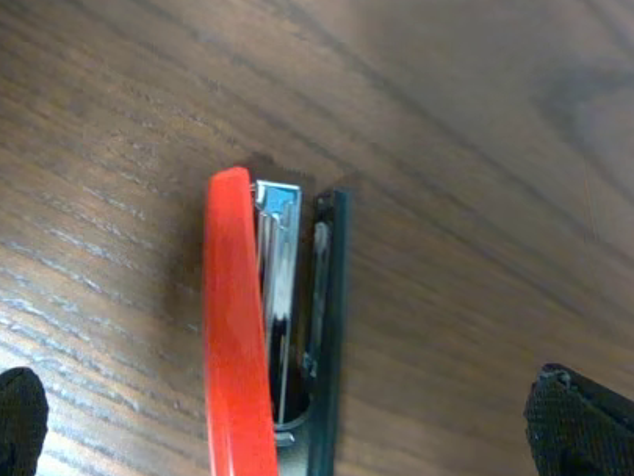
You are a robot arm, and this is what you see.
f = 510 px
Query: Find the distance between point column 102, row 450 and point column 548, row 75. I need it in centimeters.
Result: approx. 19.3 cm
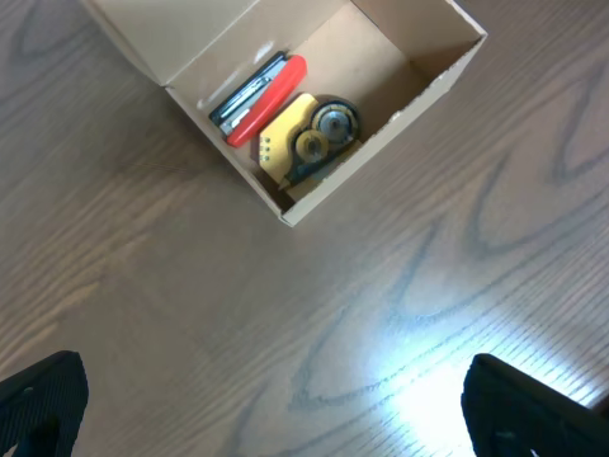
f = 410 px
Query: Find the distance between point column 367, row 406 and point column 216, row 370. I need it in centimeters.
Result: approx. 14.2 cm
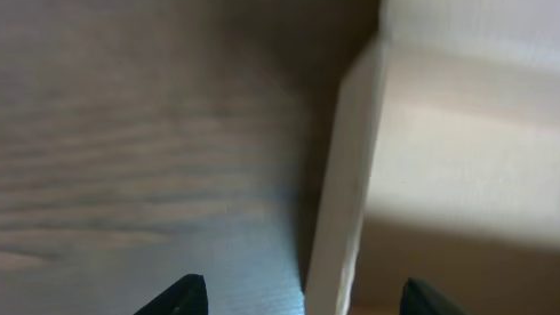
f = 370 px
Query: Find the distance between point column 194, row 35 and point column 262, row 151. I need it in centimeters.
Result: approx. 7.9 cm
